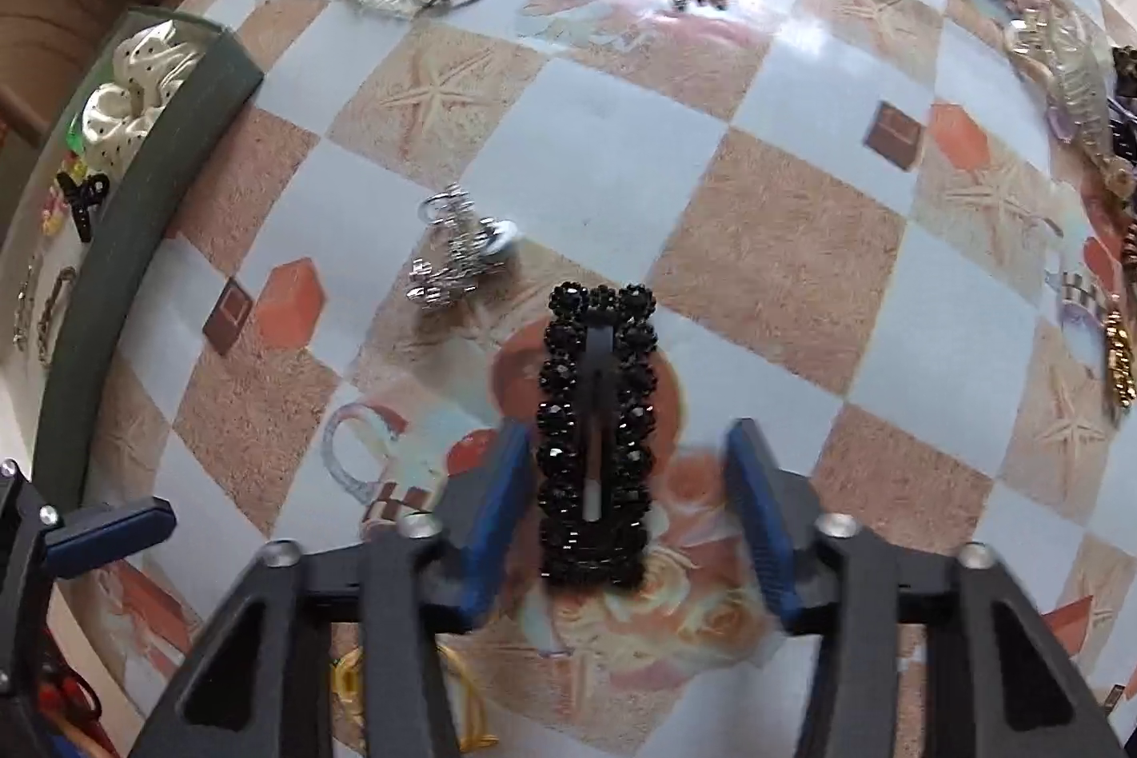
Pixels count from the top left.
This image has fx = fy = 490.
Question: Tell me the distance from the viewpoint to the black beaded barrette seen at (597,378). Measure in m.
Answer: 0.119

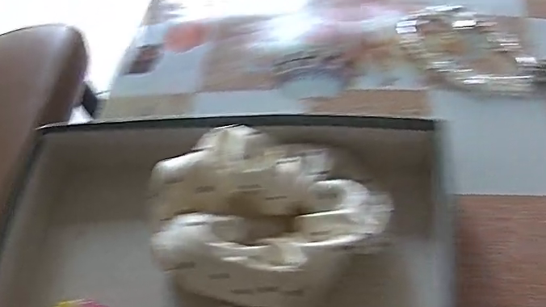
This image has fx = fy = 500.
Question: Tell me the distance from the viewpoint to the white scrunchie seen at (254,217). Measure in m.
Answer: 0.203

